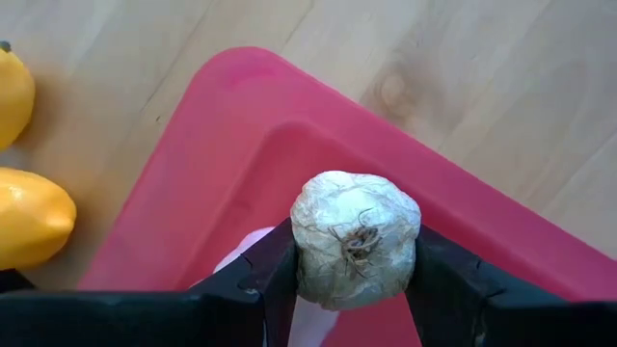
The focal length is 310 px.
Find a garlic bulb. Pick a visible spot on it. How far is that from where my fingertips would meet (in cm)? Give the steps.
Where the fingertips would meet: at (340, 231), depth ≈ 11.0 cm
Garlic bulb: at (354, 215), depth ≈ 8.8 cm
Ahead = object depth − fingertip depth = 8.8 − 11.0 = -2.2 cm
Right of the fingertips ≈ 0.2 cm
Down from the fingertips ≈ -0.8 cm
Straight-line distance = √(ahead² + right² + down²) = √((-2.2)² + 0.2² + (-0.8)²) = 2.3 cm
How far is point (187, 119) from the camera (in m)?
0.168
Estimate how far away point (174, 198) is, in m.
0.171
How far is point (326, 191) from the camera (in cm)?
9.4
